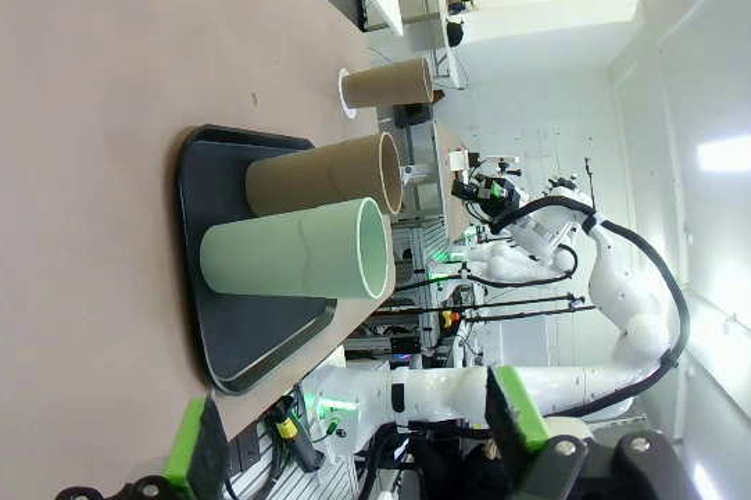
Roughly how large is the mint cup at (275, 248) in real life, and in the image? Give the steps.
Real size ~ 17.1 cm
Edges: (200, 248), (389, 248)
Size in the image = 389 - 200 = 189 px
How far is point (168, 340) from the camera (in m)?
0.39
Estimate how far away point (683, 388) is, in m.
3.26
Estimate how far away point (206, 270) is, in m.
0.44
